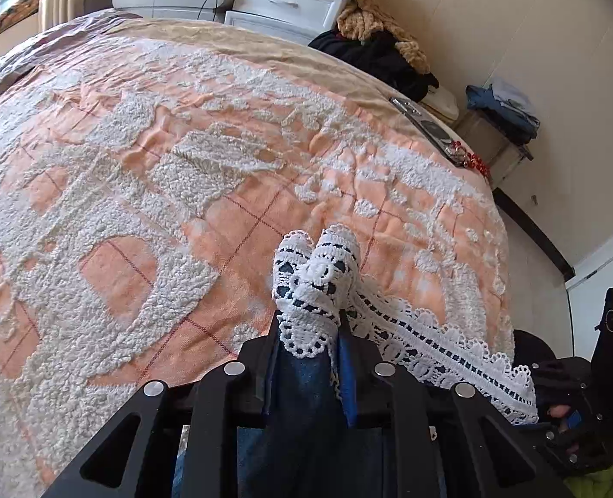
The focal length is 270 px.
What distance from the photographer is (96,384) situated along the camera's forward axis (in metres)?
0.092

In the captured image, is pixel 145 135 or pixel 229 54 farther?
pixel 229 54

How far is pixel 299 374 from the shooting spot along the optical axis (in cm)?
9.2

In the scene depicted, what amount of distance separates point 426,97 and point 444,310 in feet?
3.146

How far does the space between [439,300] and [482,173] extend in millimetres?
331

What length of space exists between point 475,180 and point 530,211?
1493mm

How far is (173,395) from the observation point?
66mm

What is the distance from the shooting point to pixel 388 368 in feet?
0.248

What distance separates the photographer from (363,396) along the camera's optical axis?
67mm

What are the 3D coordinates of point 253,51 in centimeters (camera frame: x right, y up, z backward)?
(-8.2, 30.6, -32.3)

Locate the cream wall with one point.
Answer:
(524, 36)

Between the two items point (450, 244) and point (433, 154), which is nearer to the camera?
point (450, 244)

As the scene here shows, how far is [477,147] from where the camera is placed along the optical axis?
1064mm

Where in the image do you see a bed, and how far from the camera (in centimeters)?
(135, 174), 16.2 centimeters

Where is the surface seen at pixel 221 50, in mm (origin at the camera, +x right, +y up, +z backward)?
(-130, 307, -310)

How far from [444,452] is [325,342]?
59 millimetres

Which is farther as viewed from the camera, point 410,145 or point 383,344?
point 410,145

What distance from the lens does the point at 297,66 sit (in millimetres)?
320

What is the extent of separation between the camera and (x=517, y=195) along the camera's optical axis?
3.952 feet
